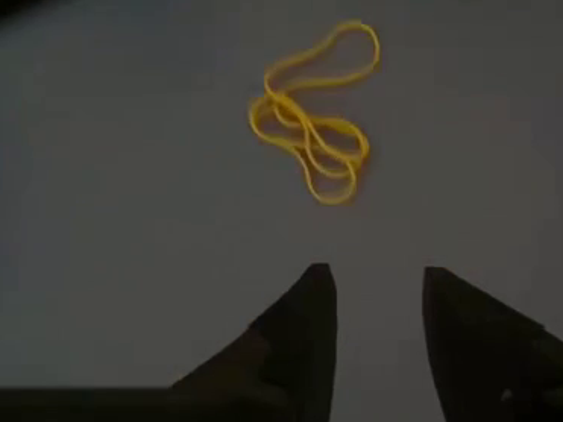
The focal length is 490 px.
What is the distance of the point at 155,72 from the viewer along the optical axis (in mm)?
324

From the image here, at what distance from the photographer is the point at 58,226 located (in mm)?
298

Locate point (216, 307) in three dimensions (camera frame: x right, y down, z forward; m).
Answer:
(-0.033, 0.050, 0.260)

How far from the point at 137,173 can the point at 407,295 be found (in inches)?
6.71

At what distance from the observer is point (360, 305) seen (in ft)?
0.796

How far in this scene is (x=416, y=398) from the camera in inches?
8.73

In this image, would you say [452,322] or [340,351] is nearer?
[452,322]

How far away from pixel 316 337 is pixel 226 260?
197 millimetres

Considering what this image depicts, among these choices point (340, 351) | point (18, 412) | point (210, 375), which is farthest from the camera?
point (340, 351)

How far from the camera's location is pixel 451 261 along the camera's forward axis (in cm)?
23.9

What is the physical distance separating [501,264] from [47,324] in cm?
23.9

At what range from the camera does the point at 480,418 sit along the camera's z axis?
0.237ft

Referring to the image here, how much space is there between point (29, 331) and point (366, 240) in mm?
186

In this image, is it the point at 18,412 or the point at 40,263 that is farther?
the point at 40,263

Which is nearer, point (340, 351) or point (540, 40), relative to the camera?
point (340, 351)

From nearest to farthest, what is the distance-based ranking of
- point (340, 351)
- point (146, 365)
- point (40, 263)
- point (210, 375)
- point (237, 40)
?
point (210, 375)
point (340, 351)
point (146, 365)
point (40, 263)
point (237, 40)

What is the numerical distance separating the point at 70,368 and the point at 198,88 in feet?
0.565

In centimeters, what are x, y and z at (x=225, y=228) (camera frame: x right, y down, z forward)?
(-3.0, 0.9, 27.4)

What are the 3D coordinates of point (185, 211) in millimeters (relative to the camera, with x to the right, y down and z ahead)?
(-52, 0, 283)

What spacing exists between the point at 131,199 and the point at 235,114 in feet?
0.256

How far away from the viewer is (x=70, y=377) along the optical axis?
26.4cm

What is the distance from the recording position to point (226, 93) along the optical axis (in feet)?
1.003

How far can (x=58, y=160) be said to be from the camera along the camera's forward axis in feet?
1.034
